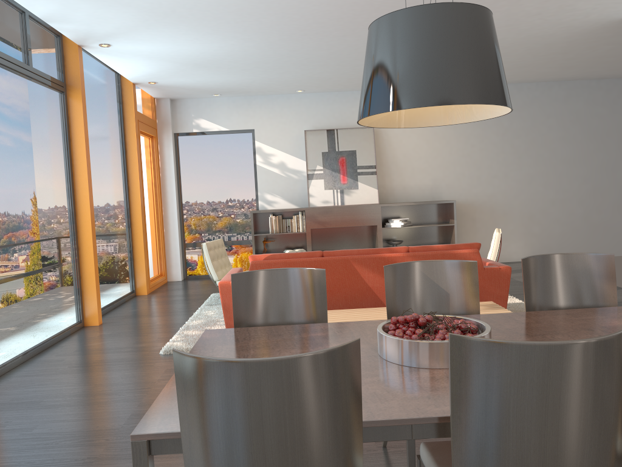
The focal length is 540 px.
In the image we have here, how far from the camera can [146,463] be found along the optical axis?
1467 mm

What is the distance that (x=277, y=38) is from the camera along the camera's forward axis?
20.0 feet

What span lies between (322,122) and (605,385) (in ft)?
27.8

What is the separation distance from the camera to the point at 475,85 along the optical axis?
5.78ft

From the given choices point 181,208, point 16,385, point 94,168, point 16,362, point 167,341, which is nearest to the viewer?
point 16,385

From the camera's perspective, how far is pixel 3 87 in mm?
4758

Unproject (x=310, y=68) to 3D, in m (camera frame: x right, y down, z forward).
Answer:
(0.00, -2.26, 7.60)

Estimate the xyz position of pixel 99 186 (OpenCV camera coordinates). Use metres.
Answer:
(-2.71, -0.54, 6.91)

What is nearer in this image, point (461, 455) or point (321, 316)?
point (461, 455)

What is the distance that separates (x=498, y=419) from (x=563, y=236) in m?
9.28

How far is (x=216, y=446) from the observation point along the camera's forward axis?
4.25 feet

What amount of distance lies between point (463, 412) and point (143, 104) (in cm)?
843

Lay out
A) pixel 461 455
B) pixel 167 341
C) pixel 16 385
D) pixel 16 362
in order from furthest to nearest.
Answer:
pixel 167 341 > pixel 16 362 > pixel 16 385 > pixel 461 455

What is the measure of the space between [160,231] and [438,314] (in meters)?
7.16

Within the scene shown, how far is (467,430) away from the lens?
136cm

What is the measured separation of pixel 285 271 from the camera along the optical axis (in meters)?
2.81

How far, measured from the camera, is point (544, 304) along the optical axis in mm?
2797

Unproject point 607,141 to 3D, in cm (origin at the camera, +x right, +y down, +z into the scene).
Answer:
(526, -155, 956)

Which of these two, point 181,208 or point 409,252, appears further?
point 181,208

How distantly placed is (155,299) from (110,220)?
50.5 inches

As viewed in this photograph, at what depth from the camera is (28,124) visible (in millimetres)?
5155

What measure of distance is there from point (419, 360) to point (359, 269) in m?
2.83

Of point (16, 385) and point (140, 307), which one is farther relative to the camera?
point (140, 307)
